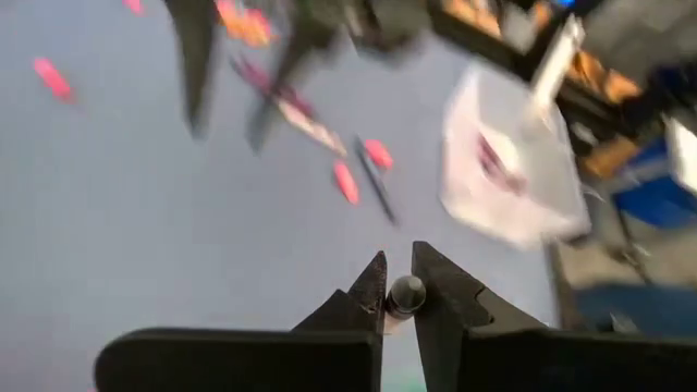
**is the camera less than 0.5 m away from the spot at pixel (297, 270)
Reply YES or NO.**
YES.

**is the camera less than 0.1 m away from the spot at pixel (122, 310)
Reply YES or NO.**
NO.

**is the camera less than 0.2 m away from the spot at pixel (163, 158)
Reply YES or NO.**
NO.

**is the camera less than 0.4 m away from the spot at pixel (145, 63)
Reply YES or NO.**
YES.

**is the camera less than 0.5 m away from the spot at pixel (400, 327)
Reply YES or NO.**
YES.

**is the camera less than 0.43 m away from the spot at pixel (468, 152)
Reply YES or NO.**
YES.

